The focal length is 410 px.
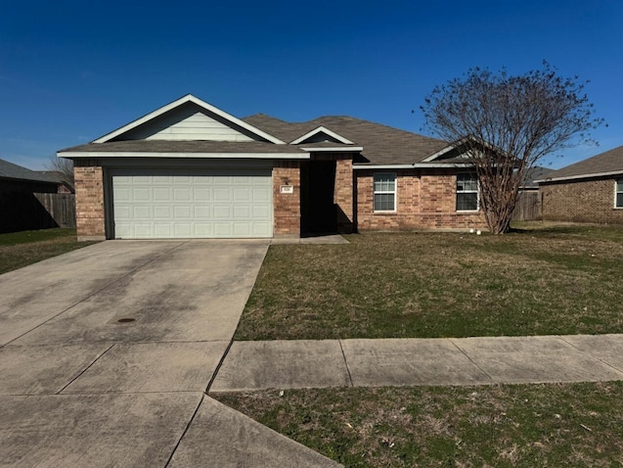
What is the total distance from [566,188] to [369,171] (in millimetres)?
16735

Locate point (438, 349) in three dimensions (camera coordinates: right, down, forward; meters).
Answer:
(1.48, 1.33, 4.74)

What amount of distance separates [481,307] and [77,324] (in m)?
5.92

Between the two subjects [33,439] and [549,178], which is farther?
[549,178]

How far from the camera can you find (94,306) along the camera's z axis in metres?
6.52

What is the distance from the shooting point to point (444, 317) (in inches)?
230

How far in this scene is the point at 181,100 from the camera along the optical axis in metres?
14.5

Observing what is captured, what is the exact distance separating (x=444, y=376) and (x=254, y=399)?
1.86 meters

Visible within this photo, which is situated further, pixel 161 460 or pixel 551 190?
pixel 551 190

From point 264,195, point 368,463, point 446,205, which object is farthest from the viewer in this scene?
point 446,205

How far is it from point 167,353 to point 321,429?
2.28 metres

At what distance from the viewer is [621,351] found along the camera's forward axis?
4.65 m

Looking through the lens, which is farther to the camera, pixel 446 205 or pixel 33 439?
pixel 446 205

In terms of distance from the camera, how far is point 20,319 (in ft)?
19.4

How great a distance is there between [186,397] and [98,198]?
39.2ft

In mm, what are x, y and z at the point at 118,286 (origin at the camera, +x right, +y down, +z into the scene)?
(-3677, 998, 7806)

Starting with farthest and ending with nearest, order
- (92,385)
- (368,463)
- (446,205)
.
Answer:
(446,205) > (92,385) > (368,463)

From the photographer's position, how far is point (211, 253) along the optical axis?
1136 cm

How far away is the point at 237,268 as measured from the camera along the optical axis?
30.5ft

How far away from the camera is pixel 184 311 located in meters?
6.28

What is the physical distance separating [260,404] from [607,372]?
11.3 feet

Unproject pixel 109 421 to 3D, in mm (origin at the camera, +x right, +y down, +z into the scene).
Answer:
(-1606, 1486, 3245)

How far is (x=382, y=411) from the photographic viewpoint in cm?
336
